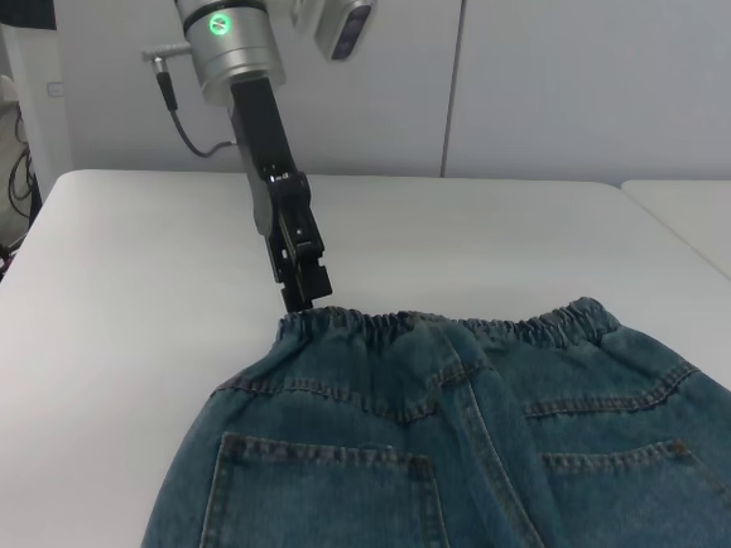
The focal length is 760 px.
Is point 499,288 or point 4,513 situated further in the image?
point 499,288

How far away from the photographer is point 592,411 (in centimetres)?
45.6

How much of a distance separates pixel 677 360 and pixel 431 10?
1.320ft

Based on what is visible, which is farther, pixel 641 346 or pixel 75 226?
pixel 75 226

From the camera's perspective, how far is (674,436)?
0.439 metres

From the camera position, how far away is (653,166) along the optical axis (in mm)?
835

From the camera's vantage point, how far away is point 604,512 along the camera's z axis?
384mm

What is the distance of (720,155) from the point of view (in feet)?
2.747

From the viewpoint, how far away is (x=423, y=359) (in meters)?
0.457

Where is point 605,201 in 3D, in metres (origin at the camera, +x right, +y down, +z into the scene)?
(0.246, -0.074, 0.783)

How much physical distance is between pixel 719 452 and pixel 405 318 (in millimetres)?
196

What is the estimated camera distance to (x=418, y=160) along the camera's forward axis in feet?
2.624

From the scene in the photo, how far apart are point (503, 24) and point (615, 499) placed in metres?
0.493

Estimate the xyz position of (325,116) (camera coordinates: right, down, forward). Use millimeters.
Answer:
(-40, -157, 763)

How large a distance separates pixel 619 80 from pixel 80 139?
1.774 feet

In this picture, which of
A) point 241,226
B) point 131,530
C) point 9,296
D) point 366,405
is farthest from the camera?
point 241,226

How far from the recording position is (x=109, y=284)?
559 mm
